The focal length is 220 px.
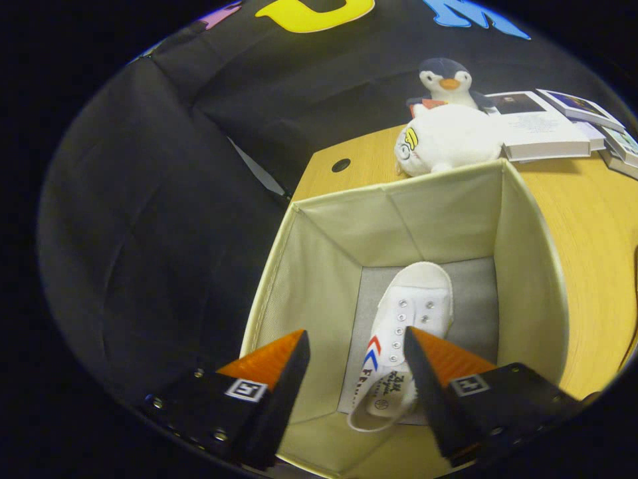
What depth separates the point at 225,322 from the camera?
2.045 ft

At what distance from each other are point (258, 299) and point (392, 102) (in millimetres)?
651

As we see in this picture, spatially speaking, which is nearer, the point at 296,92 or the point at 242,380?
the point at 242,380

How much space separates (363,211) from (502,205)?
12.4cm

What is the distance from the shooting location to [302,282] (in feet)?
0.691

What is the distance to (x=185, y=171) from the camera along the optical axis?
1.895 feet

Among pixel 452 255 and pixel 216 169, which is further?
pixel 216 169

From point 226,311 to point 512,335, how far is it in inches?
28.59

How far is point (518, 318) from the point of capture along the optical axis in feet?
0.344

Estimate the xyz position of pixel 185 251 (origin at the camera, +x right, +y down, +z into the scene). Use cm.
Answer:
(-41.3, 3.5, 57.6)

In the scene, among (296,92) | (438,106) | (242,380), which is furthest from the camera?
(296,92)

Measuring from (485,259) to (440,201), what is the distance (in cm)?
13.3

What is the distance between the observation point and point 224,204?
0.689m

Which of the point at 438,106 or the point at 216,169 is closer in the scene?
the point at 438,106

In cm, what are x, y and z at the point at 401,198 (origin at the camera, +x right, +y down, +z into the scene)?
(6.5, -3.9, 16.4)

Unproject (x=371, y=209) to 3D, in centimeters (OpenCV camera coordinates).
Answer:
(4.6, -3.1, 18.7)

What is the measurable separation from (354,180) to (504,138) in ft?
1.071

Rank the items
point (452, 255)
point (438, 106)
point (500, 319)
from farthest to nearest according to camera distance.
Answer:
1. point (438, 106)
2. point (452, 255)
3. point (500, 319)

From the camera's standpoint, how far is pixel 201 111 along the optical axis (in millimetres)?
591

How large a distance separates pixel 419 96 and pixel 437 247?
1.783 ft

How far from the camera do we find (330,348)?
230 mm

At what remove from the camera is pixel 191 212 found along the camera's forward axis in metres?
0.601

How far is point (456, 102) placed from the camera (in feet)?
0.856
